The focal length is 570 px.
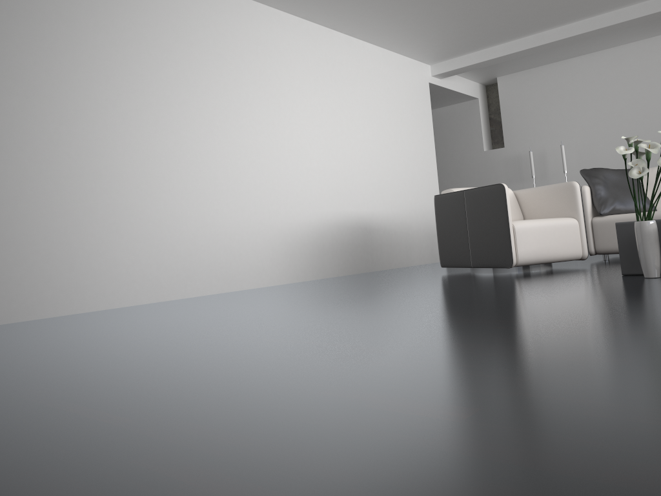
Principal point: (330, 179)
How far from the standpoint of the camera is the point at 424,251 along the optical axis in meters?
6.64

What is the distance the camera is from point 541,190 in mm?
4684

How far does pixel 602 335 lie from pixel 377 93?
4.94 metres

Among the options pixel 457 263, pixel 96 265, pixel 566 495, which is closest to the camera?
pixel 566 495

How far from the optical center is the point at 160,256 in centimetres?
400

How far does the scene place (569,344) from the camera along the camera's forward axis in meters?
1.51

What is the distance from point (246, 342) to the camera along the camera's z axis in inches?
76.3

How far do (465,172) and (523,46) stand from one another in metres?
2.37

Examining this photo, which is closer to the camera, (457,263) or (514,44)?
(457,263)

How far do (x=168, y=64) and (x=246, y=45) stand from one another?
86cm

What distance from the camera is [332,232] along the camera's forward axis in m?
5.44

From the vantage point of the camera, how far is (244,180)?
15.4ft

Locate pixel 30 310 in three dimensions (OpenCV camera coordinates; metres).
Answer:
(-1.75, 0.76, 3.31)

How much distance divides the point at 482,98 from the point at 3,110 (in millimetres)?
6605

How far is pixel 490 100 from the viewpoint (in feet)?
27.8

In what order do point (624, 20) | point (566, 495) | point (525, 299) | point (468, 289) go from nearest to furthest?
point (566, 495) < point (525, 299) < point (468, 289) < point (624, 20)

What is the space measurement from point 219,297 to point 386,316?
1939 millimetres

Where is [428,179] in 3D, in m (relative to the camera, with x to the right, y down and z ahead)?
(1.20, -0.01, 6.93)

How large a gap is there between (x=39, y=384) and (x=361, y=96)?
4.92 m

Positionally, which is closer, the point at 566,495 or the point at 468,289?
the point at 566,495

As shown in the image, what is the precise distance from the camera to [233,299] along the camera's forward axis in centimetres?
373

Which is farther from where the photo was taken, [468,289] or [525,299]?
[468,289]

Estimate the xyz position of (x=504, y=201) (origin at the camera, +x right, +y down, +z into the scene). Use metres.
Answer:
(1.25, 0.16, 4.08)
